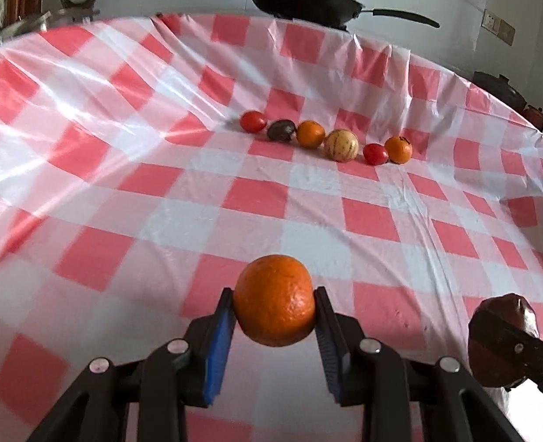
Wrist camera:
Prompt: Locate a dark fruit and estimate the distance from the camera (millimeters). (Use 'missing' if it's out of view.)
Response: [280, 129], 346 mm

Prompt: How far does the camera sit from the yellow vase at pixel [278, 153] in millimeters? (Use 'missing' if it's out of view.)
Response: missing

Prompt: Tell me the distance between the point at [304, 180] and the tomato at pixel [253, 122]. In millimeters, please. (Use 'missing' if it's out of view.)
Response: 129 mm

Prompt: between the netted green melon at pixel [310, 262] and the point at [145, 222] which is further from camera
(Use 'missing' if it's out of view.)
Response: missing

